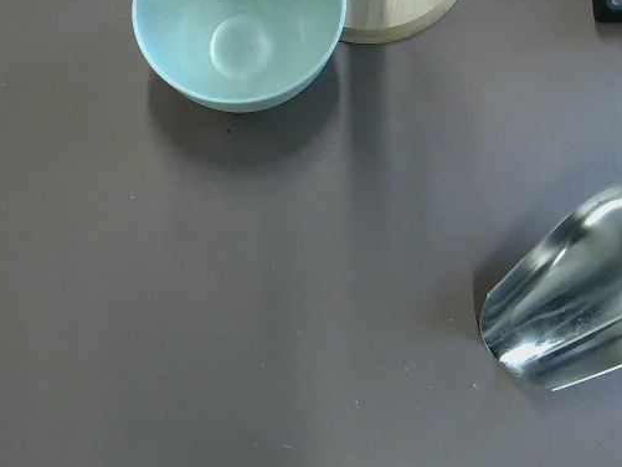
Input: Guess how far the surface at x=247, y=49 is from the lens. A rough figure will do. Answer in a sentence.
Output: Measured from the camera, the surface at x=247, y=49 is 407 mm away.
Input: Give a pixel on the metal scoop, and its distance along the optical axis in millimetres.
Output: x=585, y=293, 356 mm
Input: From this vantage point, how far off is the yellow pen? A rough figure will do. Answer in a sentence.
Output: The camera can't see the yellow pen from here.
